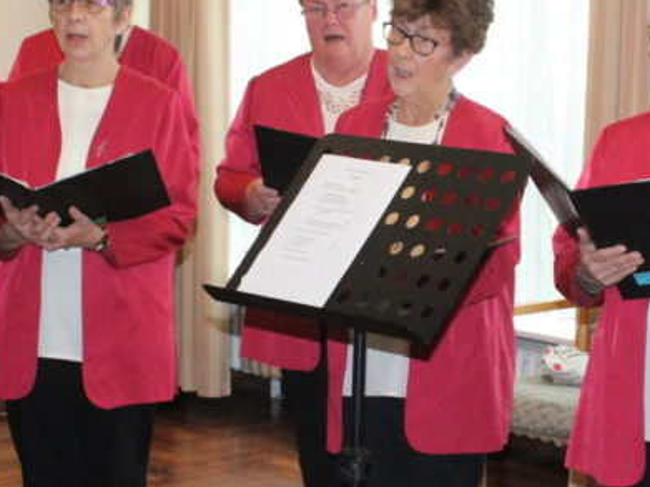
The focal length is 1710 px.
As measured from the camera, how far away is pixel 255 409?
7.17m

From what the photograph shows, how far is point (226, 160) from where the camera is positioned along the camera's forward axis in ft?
13.8

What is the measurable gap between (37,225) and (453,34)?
895 mm

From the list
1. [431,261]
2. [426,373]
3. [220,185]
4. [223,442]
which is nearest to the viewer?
[431,261]

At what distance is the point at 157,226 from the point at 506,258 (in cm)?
74

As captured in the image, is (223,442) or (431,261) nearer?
(431,261)

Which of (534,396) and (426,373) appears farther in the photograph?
(534,396)

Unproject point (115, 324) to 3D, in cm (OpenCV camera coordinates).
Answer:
(-43, 17, 360)

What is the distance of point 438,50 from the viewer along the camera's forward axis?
3409mm

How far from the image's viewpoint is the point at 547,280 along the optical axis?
6.05 meters

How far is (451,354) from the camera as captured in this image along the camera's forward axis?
3.36m

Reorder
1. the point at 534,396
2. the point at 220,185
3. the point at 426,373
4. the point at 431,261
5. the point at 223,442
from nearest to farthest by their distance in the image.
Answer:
the point at 431,261 → the point at 426,373 → the point at 220,185 → the point at 534,396 → the point at 223,442

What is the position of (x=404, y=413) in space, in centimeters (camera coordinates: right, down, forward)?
(16, 34, 340)

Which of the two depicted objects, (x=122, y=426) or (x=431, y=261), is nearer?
(x=431, y=261)

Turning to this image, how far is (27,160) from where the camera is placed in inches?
143

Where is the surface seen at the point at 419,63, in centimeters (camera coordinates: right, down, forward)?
(19, -36, 341)

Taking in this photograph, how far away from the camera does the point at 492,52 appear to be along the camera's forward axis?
6079 mm

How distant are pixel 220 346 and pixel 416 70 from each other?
3.88 meters

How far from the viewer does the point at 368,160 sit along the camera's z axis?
9.59ft

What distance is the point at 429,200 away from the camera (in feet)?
9.14

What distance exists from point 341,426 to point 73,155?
0.80 m

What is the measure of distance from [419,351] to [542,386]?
2.00 metres

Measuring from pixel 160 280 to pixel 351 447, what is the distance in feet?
2.63
